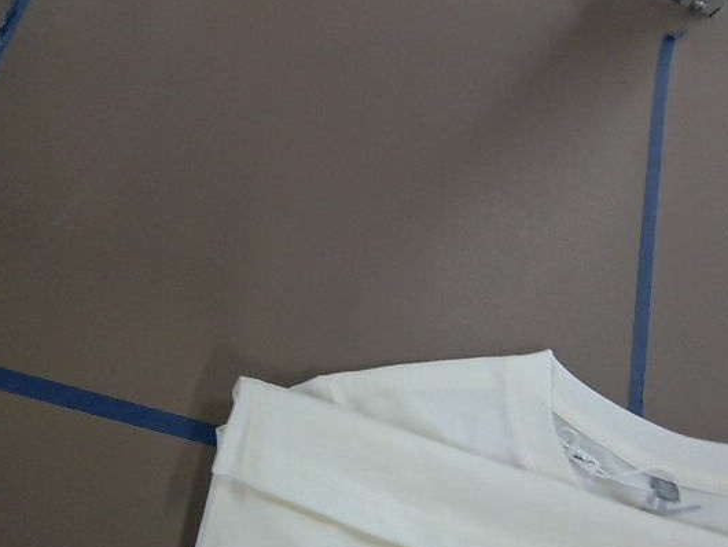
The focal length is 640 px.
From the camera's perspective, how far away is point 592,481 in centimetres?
34.6

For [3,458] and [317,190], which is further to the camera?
[317,190]

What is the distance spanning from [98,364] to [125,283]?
0.139ft

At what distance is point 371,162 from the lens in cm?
37.4

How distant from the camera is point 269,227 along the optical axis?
34.7 cm

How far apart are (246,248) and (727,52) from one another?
0.38 m

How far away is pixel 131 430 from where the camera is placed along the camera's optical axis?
29.8cm

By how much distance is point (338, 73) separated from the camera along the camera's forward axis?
38.8cm

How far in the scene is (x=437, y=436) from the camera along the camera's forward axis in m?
0.33

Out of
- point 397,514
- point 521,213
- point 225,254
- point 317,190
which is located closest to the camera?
point 397,514

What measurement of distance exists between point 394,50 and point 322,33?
4.7 centimetres

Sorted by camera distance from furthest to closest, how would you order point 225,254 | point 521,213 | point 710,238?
point 710,238, point 521,213, point 225,254

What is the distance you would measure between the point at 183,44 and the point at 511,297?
239 millimetres

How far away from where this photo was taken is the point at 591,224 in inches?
15.79

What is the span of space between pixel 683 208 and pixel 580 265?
0.09m

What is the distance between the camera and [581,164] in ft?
1.35

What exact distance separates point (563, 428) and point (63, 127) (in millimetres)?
314

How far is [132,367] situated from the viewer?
307 millimetres

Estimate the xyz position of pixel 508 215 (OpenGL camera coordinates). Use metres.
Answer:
(0.087, 0.035, -0.388)

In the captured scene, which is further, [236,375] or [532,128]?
[532,128]

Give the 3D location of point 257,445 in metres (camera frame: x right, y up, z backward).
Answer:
(-0.052, -0.084, -0.308)

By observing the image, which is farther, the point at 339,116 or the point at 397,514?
the point at 339,116

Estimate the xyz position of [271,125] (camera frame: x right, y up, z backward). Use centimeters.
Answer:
(-5.3, 8.5, -36.6)
